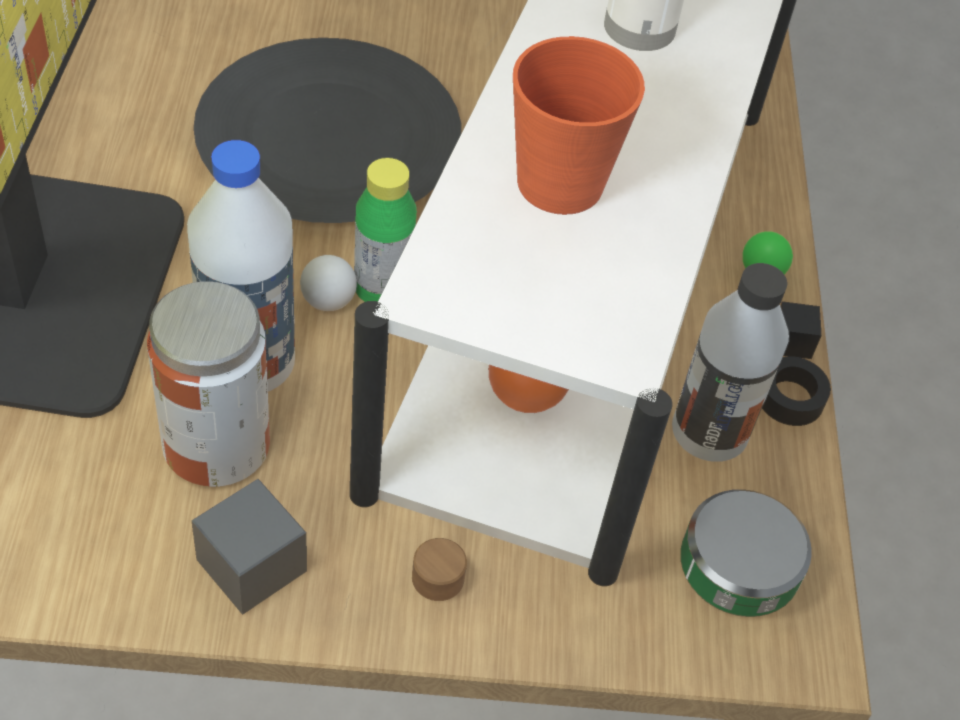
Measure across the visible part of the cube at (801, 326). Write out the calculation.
Physical size ≈ 4.1 cm
Edges: (800, 304), (803, 357)
Apparent size = √((803 - 800)² + (357 - 304)²) = 53 px
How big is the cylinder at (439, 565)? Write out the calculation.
Physical size ≈ 4.1 cm
Edges: (439, 538), (439, 600)
Apparent size = 600 - 538 = 62 px
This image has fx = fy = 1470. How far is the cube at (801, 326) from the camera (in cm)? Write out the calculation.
Depth = focal length × physical size / apparent size = 1470 × 4.1 / 53 = 113.7 cm
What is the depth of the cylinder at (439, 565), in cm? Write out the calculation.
Depth = focal length × physical size / apparent size = 1470 × 4.1 / 62 = 97.2 cm
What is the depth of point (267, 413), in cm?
101.2
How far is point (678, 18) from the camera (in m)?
1.042
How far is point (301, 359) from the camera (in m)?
1.102
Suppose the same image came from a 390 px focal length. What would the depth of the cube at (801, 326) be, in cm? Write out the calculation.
Depth = focal length × physical size / apparent size = 390 × 4.1 / 53 = 30.2 cm
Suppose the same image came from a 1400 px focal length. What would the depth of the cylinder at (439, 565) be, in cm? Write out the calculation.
Depth = focal length × physical size / apparent size = 1400 × 4.1 / 62 = 92.6 cm
